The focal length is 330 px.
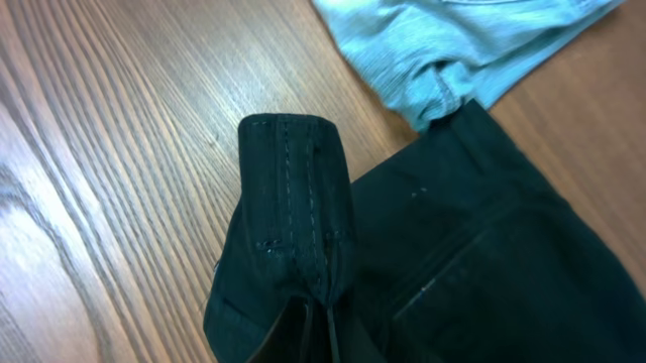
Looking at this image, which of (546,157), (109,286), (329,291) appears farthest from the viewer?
(546,157)

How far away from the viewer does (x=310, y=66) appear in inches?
10.23

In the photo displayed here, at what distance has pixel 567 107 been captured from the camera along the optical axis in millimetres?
288

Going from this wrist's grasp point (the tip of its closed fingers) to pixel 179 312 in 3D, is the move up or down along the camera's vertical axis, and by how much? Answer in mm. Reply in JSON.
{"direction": "down", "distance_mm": 56}

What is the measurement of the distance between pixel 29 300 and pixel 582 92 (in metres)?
0.464

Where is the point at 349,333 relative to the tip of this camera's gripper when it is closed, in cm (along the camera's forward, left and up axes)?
(-3.1, -0.6, 0.4)

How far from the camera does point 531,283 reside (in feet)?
0.811

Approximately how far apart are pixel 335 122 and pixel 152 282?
17.6 cm

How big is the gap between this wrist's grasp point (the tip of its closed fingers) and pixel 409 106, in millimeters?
166

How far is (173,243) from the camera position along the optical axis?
23.0 cm

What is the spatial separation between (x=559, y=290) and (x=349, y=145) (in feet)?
0.647

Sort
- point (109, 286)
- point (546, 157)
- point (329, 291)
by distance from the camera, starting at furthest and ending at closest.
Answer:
point (546, 157) → point (109, 286) → point (329, 291)

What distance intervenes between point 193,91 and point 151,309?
15.8cm

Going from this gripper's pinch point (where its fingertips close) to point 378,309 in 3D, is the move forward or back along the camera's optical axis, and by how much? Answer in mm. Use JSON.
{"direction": "forward", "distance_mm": 138}

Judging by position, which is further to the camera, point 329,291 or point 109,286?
point 109,286

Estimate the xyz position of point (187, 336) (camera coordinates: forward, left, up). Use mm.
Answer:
(224, 93, -106)

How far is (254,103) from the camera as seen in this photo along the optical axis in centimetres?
25.0

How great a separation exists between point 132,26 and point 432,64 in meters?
0.222

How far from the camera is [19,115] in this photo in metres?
0.227

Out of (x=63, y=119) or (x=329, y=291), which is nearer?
(x=329, y=291)

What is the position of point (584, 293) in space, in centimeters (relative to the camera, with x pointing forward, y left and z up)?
(25.3, -20.5, -8.7)

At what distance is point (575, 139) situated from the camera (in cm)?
28.5

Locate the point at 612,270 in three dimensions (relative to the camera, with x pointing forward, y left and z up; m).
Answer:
(0.255, -0.227, -0.070)

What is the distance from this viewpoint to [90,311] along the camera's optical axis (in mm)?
218

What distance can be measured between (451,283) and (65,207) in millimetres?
280

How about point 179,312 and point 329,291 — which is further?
point 179,312

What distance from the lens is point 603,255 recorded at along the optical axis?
256 mm
